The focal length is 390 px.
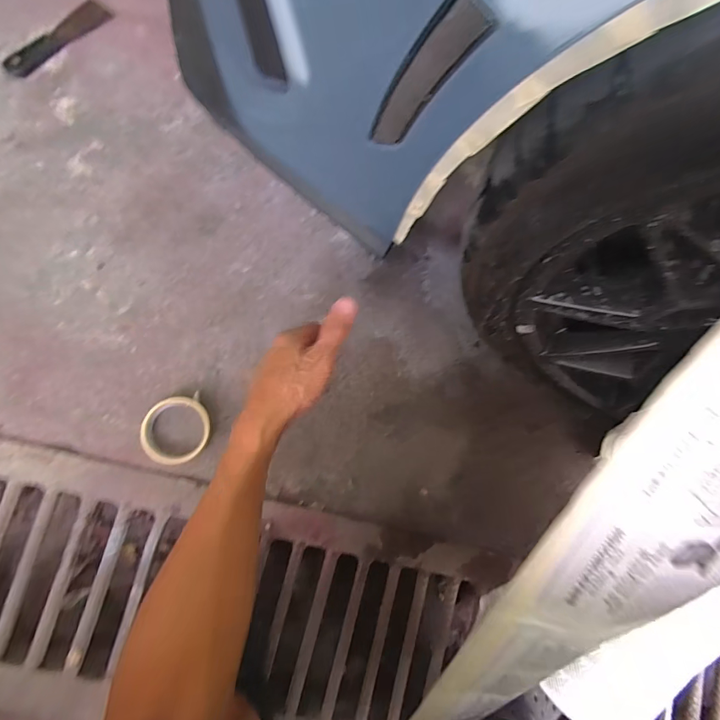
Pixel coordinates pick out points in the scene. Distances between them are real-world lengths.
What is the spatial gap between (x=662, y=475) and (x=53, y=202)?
2.705 feet

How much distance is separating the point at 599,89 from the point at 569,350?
0.341m

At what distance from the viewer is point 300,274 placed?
2.134 ft

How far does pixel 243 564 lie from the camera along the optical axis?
0.325m

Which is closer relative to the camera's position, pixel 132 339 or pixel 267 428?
pixel 267 428

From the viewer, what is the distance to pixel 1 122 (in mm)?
663

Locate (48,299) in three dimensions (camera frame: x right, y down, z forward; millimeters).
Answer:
(-462, -89, 601)

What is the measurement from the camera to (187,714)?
265 millimetres

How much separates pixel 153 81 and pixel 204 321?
0.449 meters

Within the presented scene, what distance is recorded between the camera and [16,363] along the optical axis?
575 mm

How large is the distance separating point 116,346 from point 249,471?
39.7cm

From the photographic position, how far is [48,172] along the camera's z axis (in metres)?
0.642

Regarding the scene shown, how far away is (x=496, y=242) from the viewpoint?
0.365m

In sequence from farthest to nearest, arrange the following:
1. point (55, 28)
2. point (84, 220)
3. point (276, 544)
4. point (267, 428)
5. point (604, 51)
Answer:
point (55, 28) > point (84, 220) > point (276, 544) > point (267, 428) > point (604, 51)

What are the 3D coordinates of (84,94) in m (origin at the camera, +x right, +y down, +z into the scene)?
(-0.463, -0.448, 0.686)

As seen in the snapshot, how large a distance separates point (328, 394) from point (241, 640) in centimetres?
35.5

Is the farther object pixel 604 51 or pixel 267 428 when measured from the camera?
pixel 267 428

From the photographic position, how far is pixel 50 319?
594 mm

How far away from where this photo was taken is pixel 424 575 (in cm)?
58.9

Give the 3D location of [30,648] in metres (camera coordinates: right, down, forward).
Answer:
(-0.446, 0.393, 0.541)

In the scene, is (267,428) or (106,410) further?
(106,410)

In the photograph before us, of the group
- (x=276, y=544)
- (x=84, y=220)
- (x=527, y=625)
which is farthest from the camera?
(x=84, y=220)

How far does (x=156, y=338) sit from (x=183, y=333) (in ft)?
0.125
